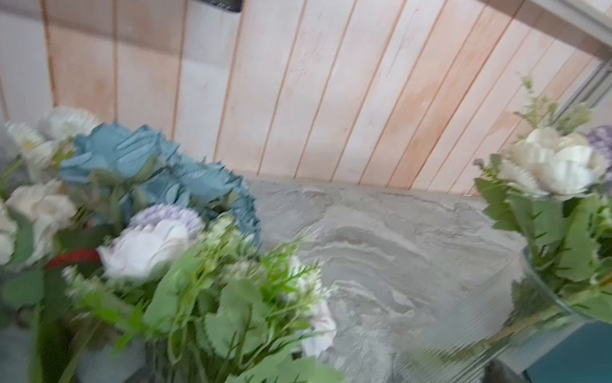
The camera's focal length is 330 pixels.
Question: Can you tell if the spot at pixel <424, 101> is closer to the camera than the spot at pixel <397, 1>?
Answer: no

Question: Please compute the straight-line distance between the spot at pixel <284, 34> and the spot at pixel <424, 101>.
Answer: 0.285 m

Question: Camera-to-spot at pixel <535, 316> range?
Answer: 0.259 m

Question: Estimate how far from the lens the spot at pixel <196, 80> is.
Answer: 0.456 m

